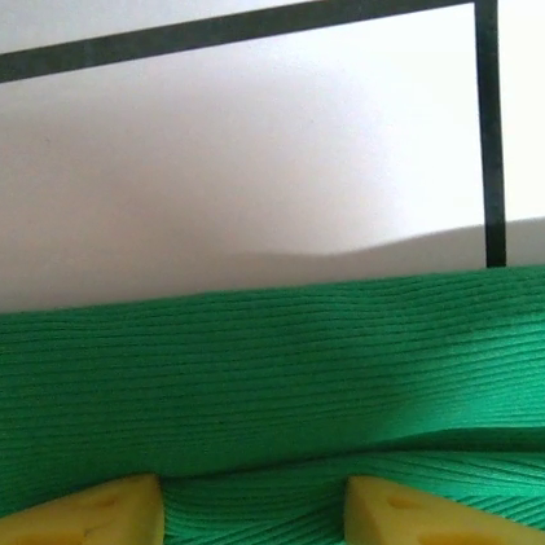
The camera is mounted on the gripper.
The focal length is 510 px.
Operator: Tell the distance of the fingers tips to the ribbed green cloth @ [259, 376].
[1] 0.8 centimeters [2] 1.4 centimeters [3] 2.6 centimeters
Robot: [3]
